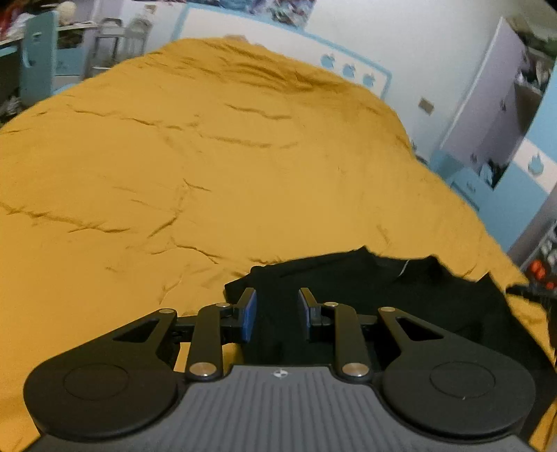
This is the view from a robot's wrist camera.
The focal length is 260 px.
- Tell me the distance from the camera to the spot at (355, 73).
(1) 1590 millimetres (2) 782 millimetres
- (1)
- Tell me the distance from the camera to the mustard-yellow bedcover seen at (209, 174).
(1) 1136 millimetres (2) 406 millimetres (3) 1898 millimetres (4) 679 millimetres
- (2)
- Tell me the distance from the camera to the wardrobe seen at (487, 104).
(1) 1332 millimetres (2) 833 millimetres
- (1)
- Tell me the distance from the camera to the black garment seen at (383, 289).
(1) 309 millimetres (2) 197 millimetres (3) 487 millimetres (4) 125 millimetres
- (1)
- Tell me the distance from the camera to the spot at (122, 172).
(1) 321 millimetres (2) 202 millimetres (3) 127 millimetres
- (1)
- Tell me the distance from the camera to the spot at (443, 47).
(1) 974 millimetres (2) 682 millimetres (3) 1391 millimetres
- (3)
